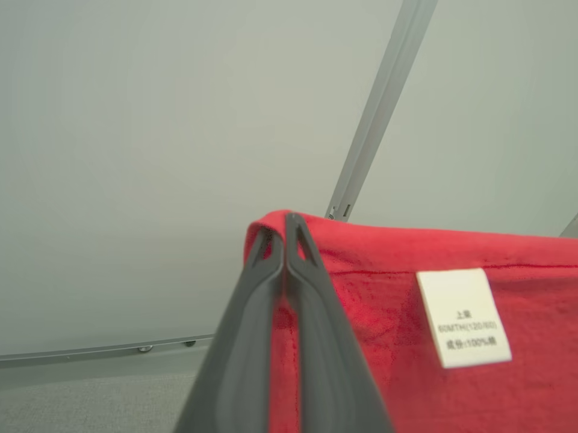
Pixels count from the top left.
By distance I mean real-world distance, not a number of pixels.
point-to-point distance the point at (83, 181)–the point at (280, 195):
11.6 inches.
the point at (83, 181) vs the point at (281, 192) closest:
The point at (83, 181).
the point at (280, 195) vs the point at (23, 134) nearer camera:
The point at (23, 134).
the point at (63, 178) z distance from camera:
15.0 inches.
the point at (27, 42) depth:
10.7 inches.
